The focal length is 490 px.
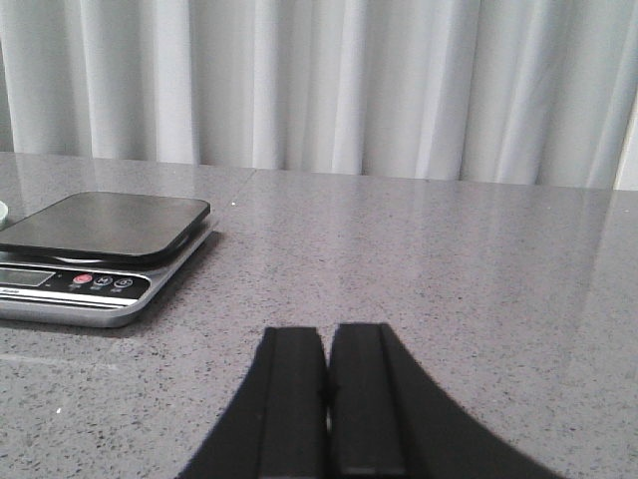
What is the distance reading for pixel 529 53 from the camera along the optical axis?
0.706m

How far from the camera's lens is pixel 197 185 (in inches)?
26.92

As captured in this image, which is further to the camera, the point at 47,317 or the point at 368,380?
the point at 47,317

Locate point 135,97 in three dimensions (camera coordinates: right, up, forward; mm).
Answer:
(-296, 214, 810)

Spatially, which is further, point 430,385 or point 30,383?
point 30,383

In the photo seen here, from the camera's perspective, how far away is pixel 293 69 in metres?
0.762

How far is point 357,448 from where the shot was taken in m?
0.073

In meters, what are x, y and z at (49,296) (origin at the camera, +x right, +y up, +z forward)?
(-0.174, -0.045, 0.323)

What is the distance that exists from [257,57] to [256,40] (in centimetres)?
2.4

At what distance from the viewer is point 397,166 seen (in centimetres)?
79.9

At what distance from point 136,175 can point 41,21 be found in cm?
28.7

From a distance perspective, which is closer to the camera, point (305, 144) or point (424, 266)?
point (424, 266)

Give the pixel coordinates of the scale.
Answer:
(95, 240)

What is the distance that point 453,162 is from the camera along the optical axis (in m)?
0.784

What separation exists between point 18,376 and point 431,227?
0.426 metres

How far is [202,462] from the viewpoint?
68mm

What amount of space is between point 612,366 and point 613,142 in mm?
548

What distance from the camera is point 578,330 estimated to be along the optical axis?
1.192ft
